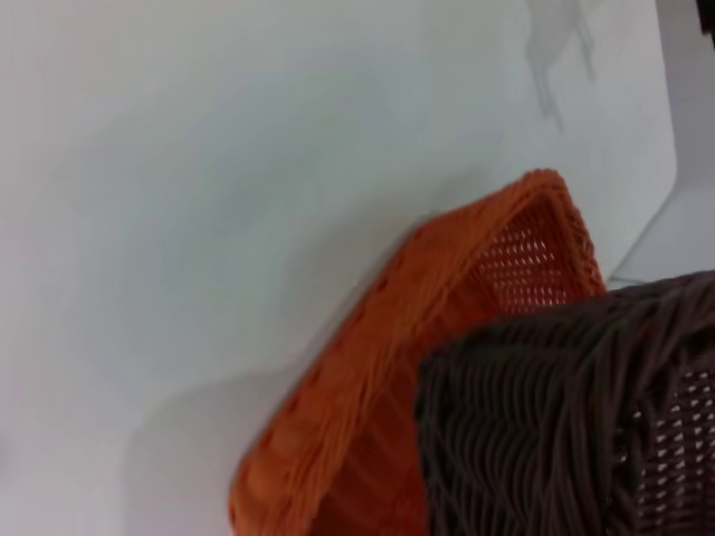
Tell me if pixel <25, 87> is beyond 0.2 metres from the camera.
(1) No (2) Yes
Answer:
(2)
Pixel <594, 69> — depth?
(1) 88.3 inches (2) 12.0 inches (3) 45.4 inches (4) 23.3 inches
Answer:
(4)
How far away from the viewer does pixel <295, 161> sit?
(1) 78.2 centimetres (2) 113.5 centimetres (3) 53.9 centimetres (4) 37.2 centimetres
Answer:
(4)
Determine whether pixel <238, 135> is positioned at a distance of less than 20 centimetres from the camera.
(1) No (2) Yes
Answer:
(1)
